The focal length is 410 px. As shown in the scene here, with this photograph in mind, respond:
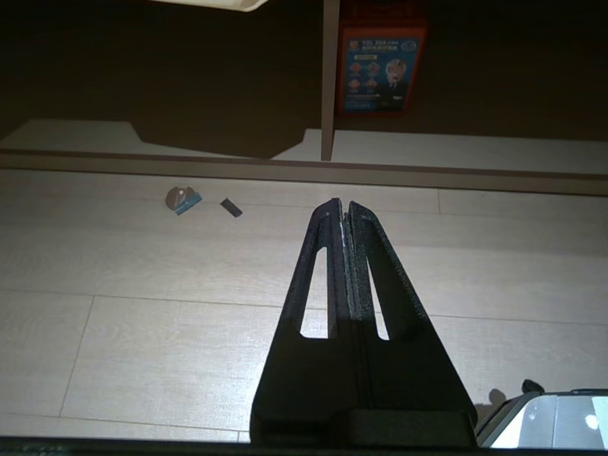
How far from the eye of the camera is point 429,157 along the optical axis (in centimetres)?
74.9

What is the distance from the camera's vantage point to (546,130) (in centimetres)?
76.5

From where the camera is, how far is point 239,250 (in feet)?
2.50

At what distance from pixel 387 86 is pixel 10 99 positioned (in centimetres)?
74.3

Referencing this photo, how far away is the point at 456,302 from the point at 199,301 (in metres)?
0.45

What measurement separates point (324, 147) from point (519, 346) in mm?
469

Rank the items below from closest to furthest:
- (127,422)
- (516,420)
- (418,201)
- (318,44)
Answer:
1. (516,420)
2. (127,422)
3. (418,201)
4. (318,44)

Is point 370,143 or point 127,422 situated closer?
point 127,422

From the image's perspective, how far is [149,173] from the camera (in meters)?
0.82

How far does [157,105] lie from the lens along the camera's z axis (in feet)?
2.66

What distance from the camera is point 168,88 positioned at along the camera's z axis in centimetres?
82.5

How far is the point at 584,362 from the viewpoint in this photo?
664 mm

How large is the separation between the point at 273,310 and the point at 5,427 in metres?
0.46

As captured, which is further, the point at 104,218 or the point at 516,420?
the point at 104,218

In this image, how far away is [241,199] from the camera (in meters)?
0.80

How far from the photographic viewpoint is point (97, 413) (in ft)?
2.14

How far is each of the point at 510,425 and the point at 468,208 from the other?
46.2cm

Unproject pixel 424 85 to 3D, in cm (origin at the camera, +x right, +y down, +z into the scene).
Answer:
(23.8, -28.2, 81.4)

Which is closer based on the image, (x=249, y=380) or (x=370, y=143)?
(x=249, y=380)

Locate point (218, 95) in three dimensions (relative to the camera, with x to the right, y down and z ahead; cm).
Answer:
(-16.8, -26.1, 81.4)

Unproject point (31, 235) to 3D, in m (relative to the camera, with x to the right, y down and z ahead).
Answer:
(-0.518, 0.015, 0.785)

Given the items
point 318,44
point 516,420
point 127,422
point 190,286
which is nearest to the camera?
point 516,420

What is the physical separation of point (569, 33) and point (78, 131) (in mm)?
1016
